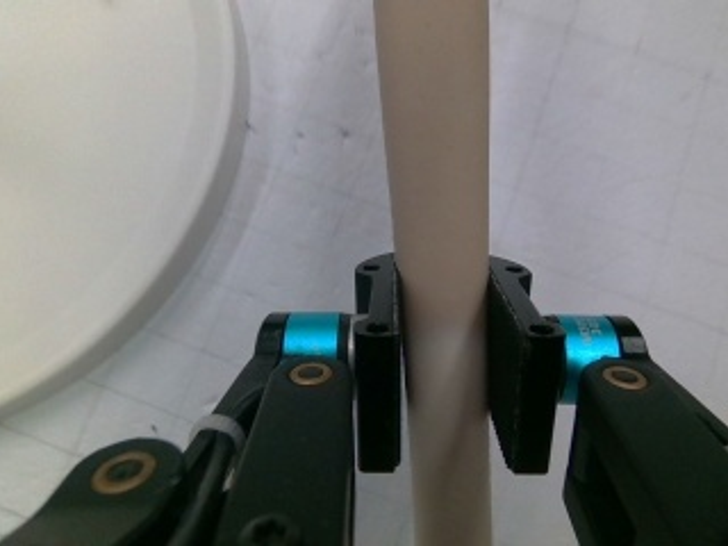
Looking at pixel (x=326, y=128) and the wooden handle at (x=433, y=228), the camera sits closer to the wooden handle at (x=433, y=228).
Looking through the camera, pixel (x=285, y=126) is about 0.16 m away.
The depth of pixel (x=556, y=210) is 0.15 m.
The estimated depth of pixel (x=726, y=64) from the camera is 0.15 m.
